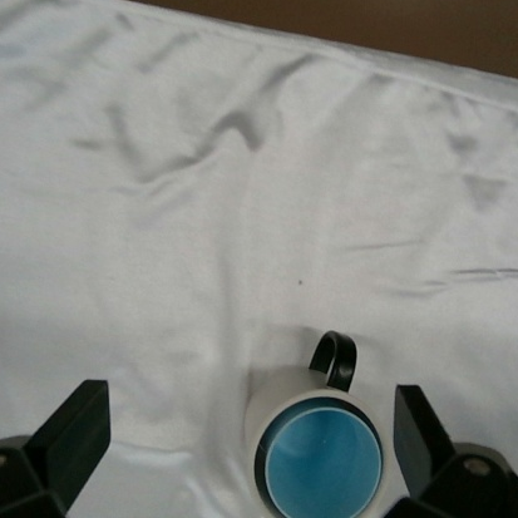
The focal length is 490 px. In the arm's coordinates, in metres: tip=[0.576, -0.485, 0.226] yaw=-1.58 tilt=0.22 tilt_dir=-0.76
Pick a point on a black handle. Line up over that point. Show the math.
Black handle: at (336, 351)
Going straight down, the gripper lands at: (229, 320)
Offset right in the image ≈ 0.071 m
Offset up in the image ≈ -0.015 m
Image right, in the arm's axes = (cos(yaw), sin(yaw)) = (cos(-1.58), sin(-1.58)) = (-0.009, -1.000)
Image up, in the arm's axes = (-sin(yaw), cos(yaw)) = (1.000, -0.009)
Move = offset right · image right + offset up · image up = 0.071 · (-0.009, -1.000) + (-0.015) · (1.000, -0.009) = (-0.016, -0.071) m
Target = tip + move = (0.576, -0.485) + (-0.016, -0.071) = (0.560, -0.556) m
Distance to move = √((-0.016)² + (-0.071)²) = 0.073 m
Lined up already (within 0.02 m)? 0.073 ≥ 0.02, so no
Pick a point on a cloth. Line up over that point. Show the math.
Cloth: at (138, 197)
Going straight down, the gripper lands at: (229, 320)
Offset right in the image ≈ -0.071 m
Offset up in the image ≈ 0.099 m
Image right, in the arm's axes = (cos(yaw), sin(yaw)) = (cos(-1.58), sin(-1.58)) = (-0.009, -1.000)
Image up, in the arm's axes = (-sin(yaw), cos(yaw)) = (1.000, -0.009)
Move = offset right · image right + offset up · image up = -0.071 · (-0.009, -1.000) + 0.099 · (1.000, -0.009) = (0.100, 0.070) m
Target = tip + move = (0.576, -0.485) + (0.100, 0.070) = (0.676, -0.415) m
Distance to move = √(0.100² + 0.070²) = 0.122 m
Lined up already (within 0.02 m)? 0.122 ≥ 0.02, so no
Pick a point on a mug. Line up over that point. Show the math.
Mug: at (339, 470)
Going straight down, the gripper lands at: (229, 320)
Offset right in the image ≈ 0.071 m
Offset up in the image ≈ -0.097 m
Image right, in the arm's axes = (cos(yaw), sin(yaw)) = (cos(-1.58), sin(-1.58)) = (-0.009, -1.000)
Image up, in the arm's axes = (-sin(yaw), cos(yaw)) = (1.000, -0.009)
Move = offset right · image right + offset up · image up = 0.071 · (-0.009, -1.000) + (-0.097) · (1.000, -0.009) = (-0.098, -0.070) m
Target = tip + move = (0.576, -0.485) + (-0.098, -0.070) = (0.478, -0.555) m
Distance to move = √((-0.098)² + (-0.070)²) = 0.120 m
Lined up already (within 0.02 m)? 0.120 ≥ 0.02, so no
